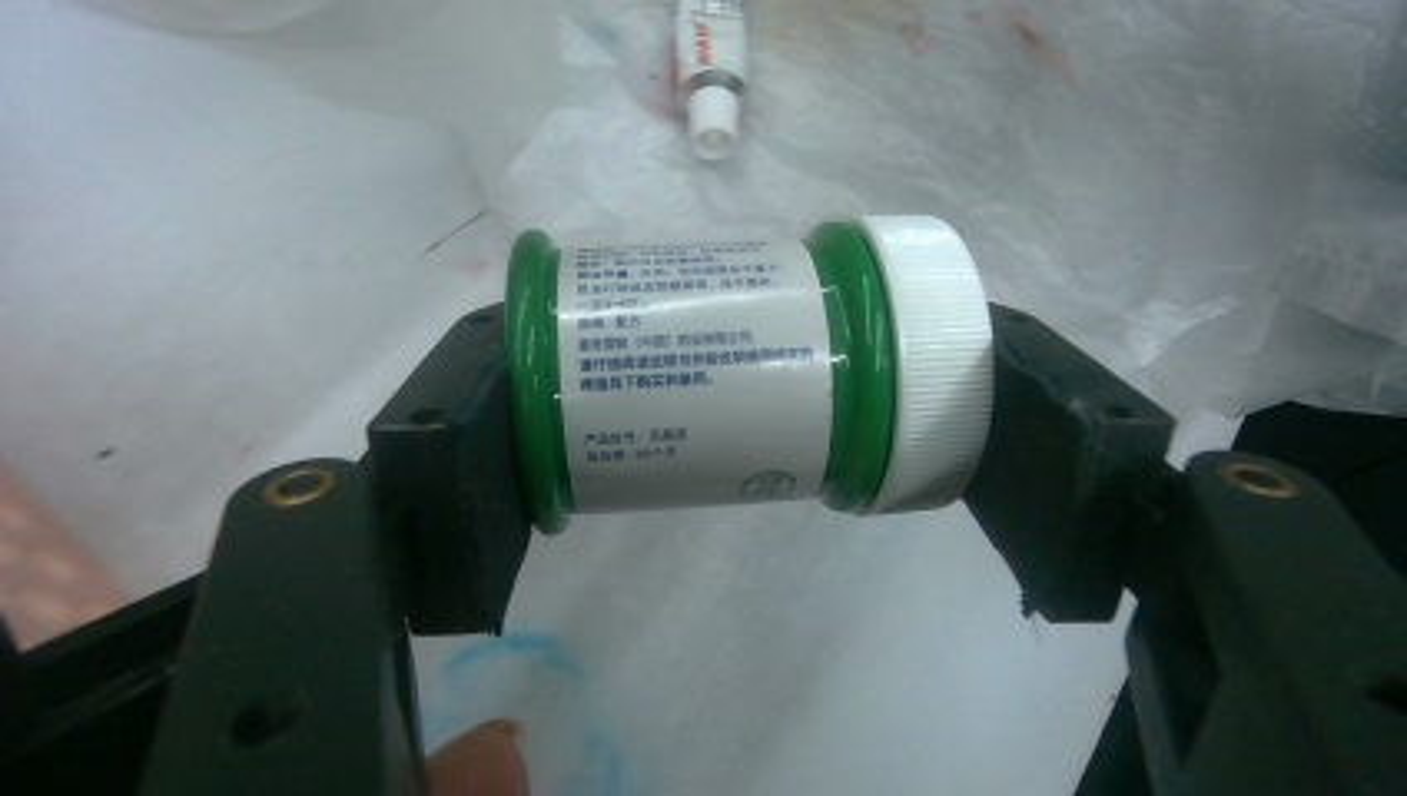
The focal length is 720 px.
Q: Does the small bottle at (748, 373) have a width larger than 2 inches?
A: no
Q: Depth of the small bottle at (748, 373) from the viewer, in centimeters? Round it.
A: 8 centimeters
